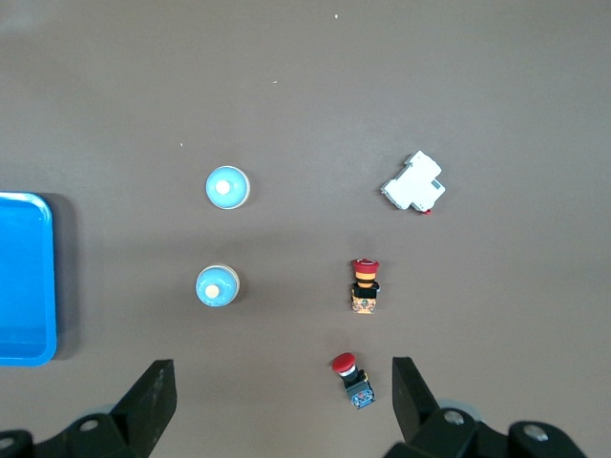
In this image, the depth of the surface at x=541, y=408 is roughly 58cm.
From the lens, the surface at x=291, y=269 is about 57cm away.
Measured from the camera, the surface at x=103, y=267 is 57cm away.
